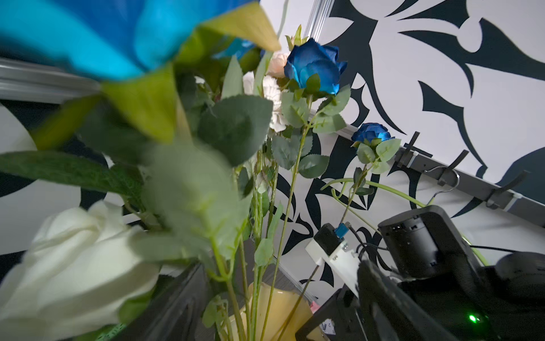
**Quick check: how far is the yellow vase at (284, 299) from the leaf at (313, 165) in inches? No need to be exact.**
I'd say 7 inches.

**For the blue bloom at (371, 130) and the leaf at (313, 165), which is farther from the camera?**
That's the blue bloom.

